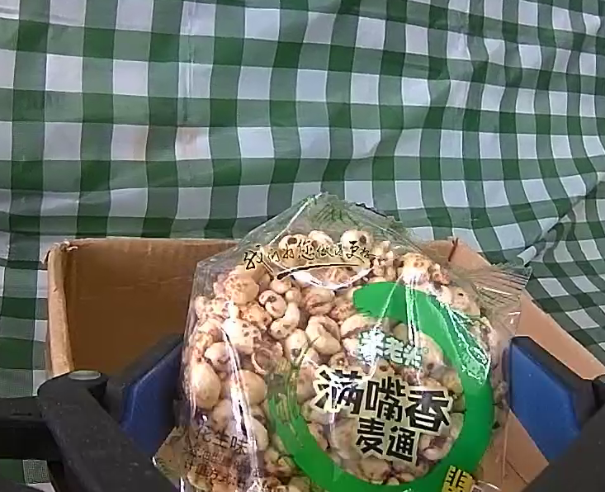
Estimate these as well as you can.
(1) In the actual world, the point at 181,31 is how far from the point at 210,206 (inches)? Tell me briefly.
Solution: Approximately 6.4 inches.
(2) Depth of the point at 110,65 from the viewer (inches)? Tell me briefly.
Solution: 19.8 inches from the camera.
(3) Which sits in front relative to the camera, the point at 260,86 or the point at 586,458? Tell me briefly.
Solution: the point at 586,458
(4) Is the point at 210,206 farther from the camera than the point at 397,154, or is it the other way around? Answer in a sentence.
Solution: It's the point at 397,154.
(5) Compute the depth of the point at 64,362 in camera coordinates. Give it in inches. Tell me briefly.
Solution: About 9.5 inches.
